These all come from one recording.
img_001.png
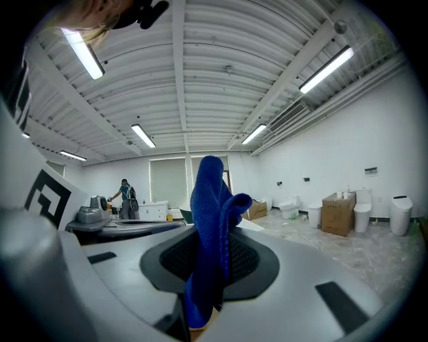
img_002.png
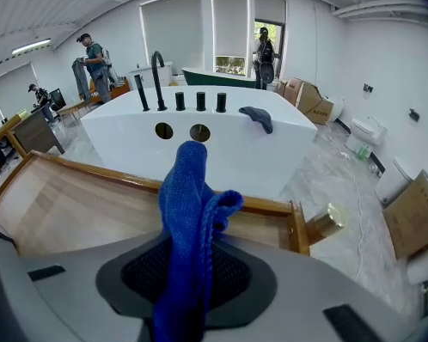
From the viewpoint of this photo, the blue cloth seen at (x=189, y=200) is 0.10 m away.
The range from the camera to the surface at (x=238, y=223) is 0.12 m.
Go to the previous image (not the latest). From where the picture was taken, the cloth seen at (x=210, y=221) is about 0.09 m away.
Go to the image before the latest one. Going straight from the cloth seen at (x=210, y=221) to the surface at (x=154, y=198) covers 4.16 m.
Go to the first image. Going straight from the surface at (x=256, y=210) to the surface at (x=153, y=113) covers 3.74 m.
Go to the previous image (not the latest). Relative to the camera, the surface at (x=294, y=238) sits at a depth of 1.39 m.
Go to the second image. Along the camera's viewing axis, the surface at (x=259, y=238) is 0.11 m out.
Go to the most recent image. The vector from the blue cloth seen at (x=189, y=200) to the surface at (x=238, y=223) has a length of 0.06 m.
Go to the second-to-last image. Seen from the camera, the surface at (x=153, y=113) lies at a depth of 1.81 m.
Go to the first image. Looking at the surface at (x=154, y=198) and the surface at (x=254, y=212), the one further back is the surface at (x=154, y=198).
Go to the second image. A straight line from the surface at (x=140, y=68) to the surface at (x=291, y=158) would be 3.43 m long.
